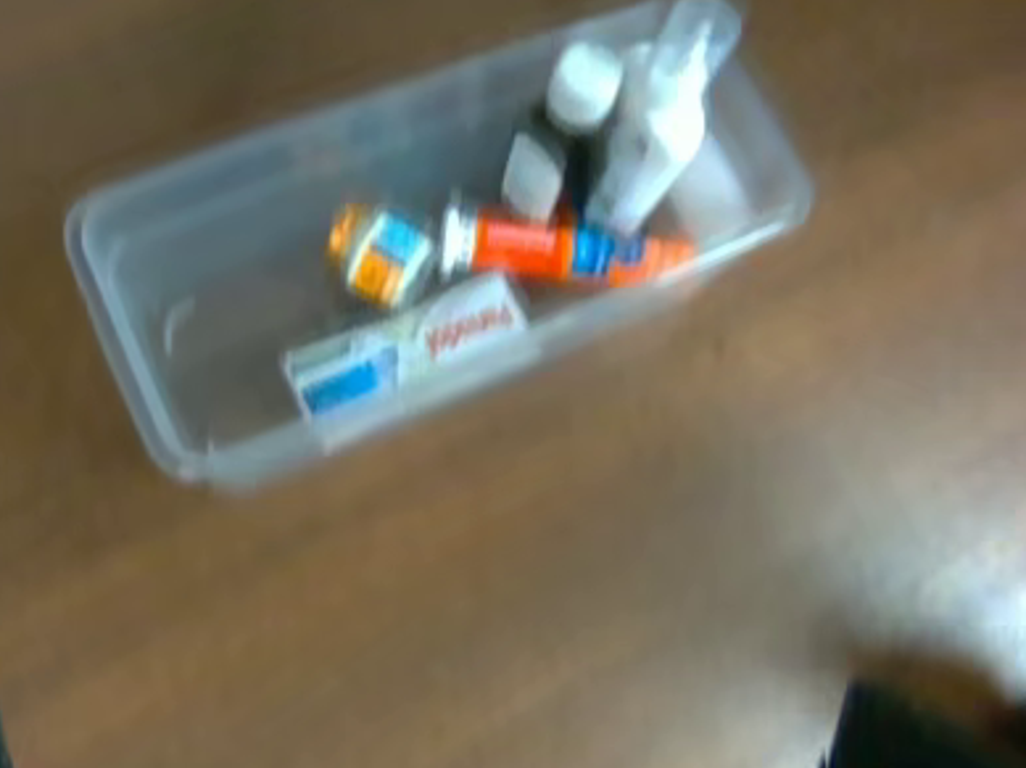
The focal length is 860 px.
depth reading for the orange tube	456 millimetres.
grip width for the white cap seen at (586,80)	30 millimetres.
the white cap seen at (586,80) depth estimate	380 millimetres.
